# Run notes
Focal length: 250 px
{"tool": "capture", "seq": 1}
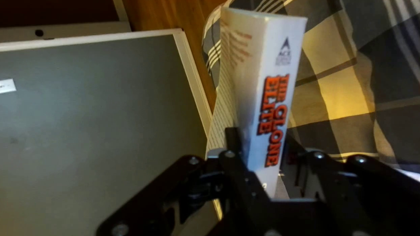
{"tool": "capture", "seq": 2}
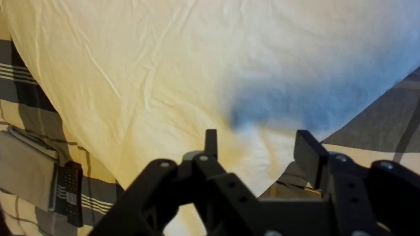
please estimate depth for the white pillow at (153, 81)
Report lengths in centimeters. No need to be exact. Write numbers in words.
twenty centimetres
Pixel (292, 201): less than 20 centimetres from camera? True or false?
true
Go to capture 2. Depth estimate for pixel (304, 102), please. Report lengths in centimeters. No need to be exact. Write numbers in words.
seventeen centimetres
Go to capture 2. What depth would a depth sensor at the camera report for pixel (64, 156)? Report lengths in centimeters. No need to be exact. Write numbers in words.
sixty-six centimetres
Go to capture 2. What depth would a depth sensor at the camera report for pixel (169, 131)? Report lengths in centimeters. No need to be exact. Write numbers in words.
twenty-two centimetres
